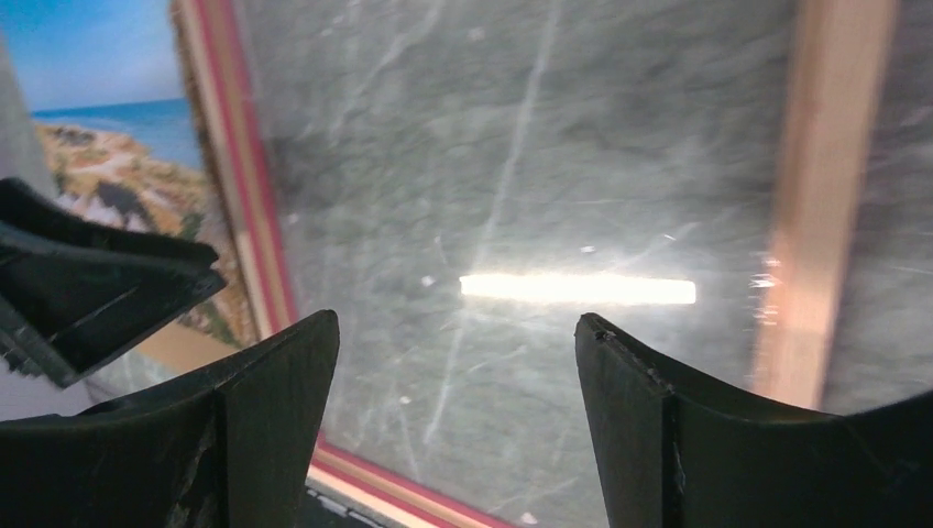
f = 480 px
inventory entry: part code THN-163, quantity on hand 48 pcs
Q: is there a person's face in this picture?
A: no, there's no face in the picture.
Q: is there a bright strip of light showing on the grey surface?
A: yes, a bright white strip shows on the grey surface.
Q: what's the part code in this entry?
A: the part code is THN-163.
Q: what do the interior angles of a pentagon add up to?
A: the interior angles of a pentagon add up to 540 degrees.
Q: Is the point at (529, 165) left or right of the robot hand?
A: right
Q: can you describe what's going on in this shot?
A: black gripper fingers are held over a scuffed grey surface with a bright white glare on it. a wood-coloured strip runs down the right side, and pink-and-tan striped edging runs along the left and bottom. at the upper left there's a picture of a rocky coast with blue sea and sky.
